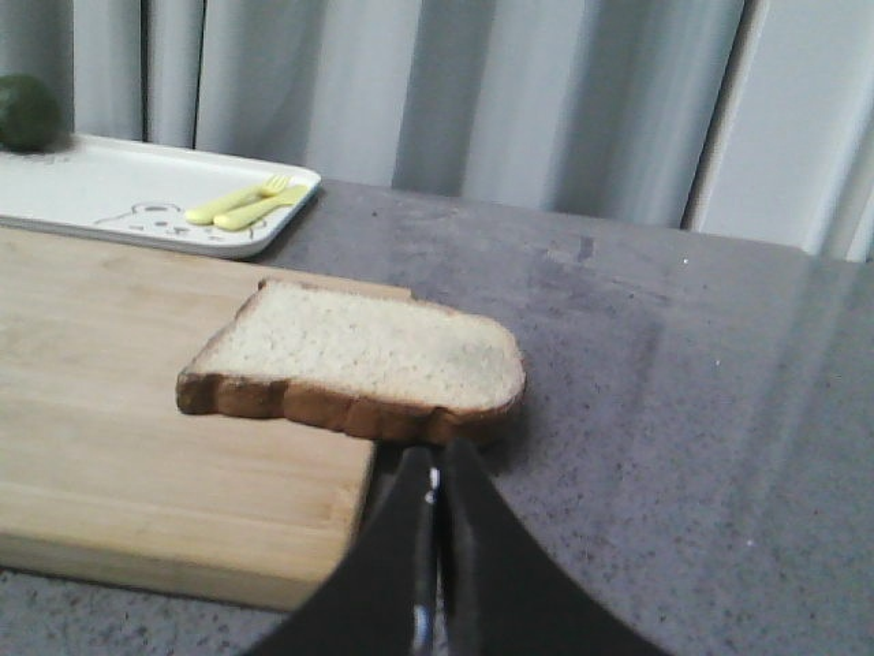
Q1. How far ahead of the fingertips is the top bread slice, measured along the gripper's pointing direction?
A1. 16.4 centimetres.

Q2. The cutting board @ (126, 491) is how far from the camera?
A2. 22.3 centimetres.

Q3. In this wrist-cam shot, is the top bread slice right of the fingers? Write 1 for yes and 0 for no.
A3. 0

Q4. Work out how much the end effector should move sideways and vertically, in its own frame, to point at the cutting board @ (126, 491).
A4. Left by 10.4 centimetres, then down by 6.2 centimetres.

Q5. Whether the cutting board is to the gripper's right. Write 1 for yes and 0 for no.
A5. 0

